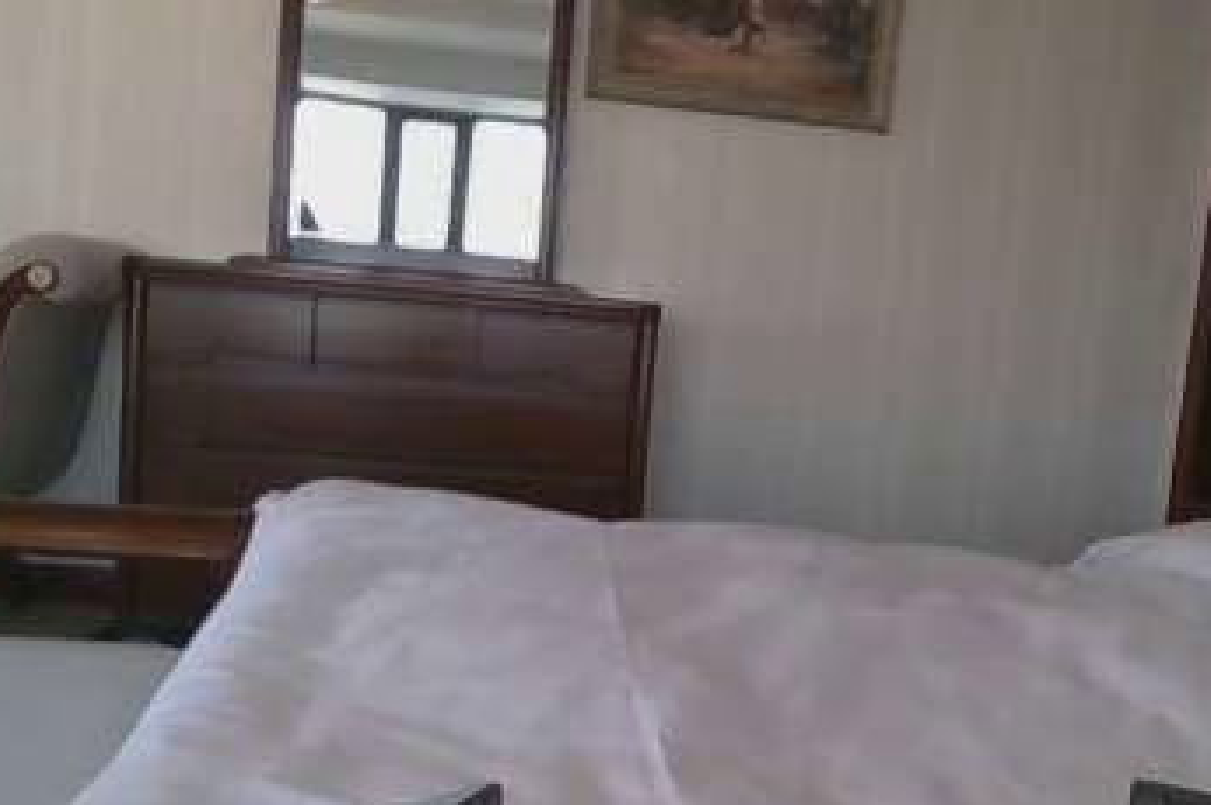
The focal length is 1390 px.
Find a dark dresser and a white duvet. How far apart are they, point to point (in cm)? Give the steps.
Dark dresser: pixel (274, 372), depth ≈ 297.9 cm
White duvet: pixel (733, 722), depth ≈ 85.8 cm
Difference in the image plane ≈ 108.8 cm
Depth difference = 297.9 − 85.8 = 212.1 cm
Distance = √(difference in the image plane² + depth difference²) = √(108.8² + 212.1²) = 238.4 cm
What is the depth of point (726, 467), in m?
3.670
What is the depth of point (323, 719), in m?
0.815
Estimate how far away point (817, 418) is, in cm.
369.9
